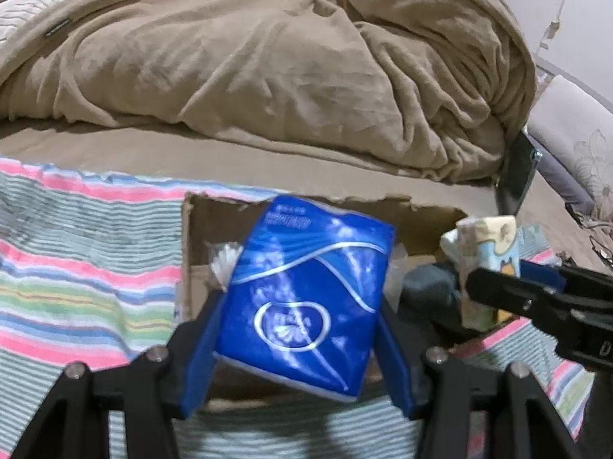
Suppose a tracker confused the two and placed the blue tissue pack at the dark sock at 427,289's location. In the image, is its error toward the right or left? Right
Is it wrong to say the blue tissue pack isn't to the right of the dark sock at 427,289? No
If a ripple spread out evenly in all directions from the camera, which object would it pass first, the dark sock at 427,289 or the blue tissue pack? The blue tissue pack
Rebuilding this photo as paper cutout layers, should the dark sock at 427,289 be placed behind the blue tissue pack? Yes
